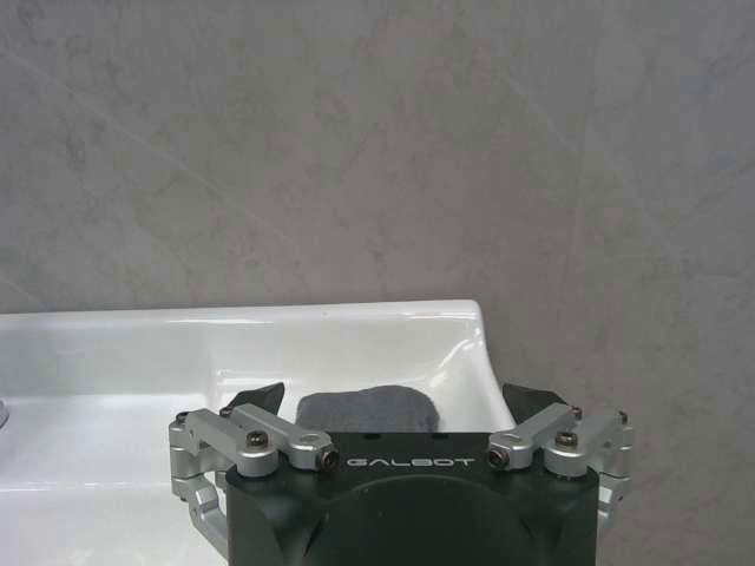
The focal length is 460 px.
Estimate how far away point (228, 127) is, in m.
0.327
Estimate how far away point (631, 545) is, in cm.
52.4
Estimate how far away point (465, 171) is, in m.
0.346
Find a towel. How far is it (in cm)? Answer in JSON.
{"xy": [366, 409], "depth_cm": 29.8}
